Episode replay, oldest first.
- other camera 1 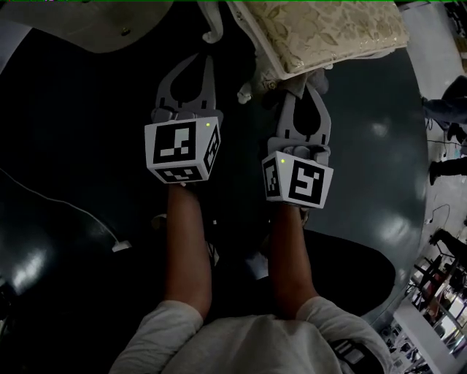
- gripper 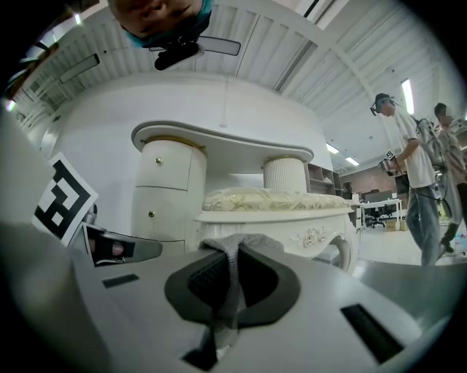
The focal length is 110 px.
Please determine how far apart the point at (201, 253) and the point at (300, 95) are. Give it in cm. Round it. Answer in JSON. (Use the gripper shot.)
{"estimate_cm": 285}
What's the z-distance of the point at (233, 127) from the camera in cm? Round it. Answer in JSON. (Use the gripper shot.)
{"estimate_cm": 115}
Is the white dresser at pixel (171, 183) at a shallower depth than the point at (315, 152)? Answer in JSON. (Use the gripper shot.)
{"estimate": true}
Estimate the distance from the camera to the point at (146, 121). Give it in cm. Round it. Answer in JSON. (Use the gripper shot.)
{"estimate_cm": 36}
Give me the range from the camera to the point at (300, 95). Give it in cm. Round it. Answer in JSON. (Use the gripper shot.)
{"estimate_cm": 166}
